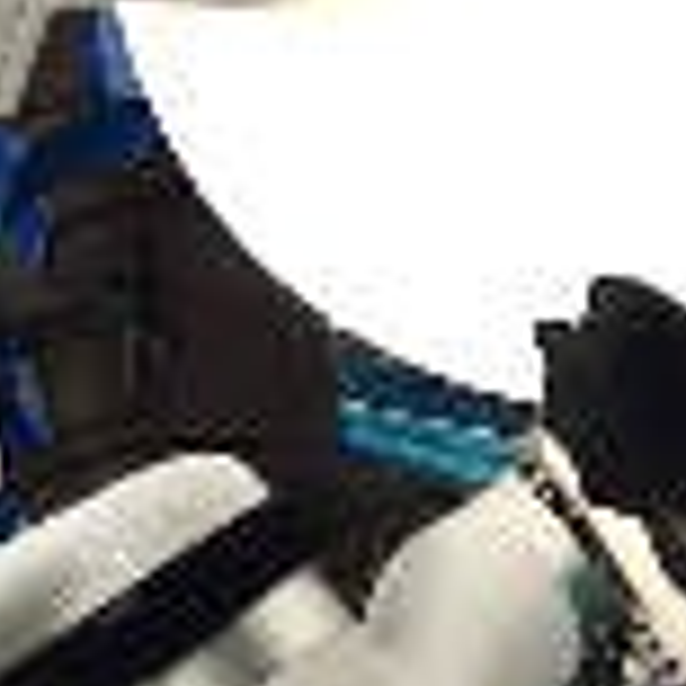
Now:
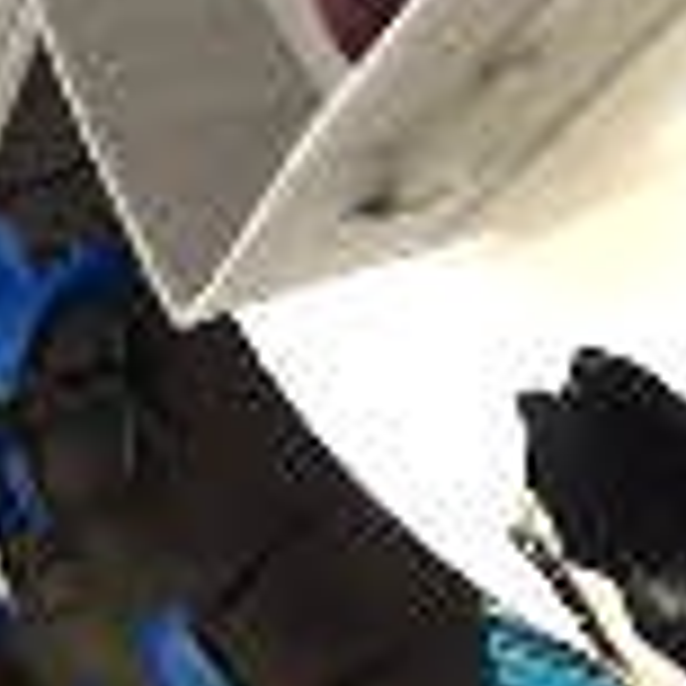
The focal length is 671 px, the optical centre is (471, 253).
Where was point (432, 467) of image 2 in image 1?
[269, 188]
